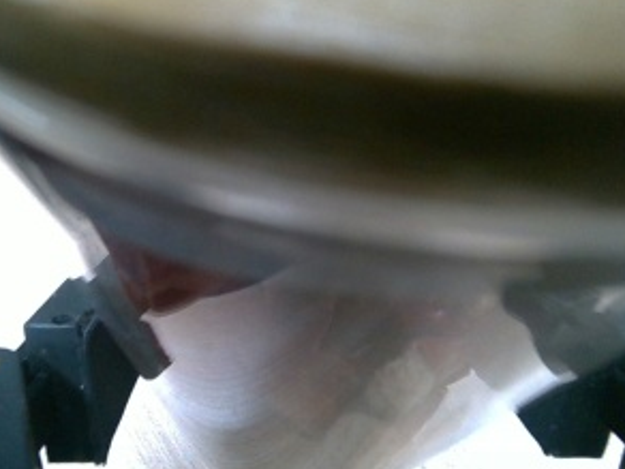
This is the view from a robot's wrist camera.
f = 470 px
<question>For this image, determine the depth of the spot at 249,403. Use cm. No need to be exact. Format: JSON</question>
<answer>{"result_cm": 15}</answer>
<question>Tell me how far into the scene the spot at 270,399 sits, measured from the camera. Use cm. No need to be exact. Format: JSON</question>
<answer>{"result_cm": 15}</answer>
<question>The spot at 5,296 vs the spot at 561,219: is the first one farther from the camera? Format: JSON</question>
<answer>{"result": false}</answer>
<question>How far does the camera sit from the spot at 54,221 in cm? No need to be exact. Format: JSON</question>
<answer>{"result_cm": 19}</answer>
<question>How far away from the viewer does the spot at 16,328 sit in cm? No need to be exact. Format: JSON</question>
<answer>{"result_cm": 16}</answer>
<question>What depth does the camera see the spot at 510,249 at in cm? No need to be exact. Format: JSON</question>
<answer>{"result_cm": 19}</answer>
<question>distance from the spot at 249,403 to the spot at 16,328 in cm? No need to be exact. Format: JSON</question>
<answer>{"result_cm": 9}</answer>
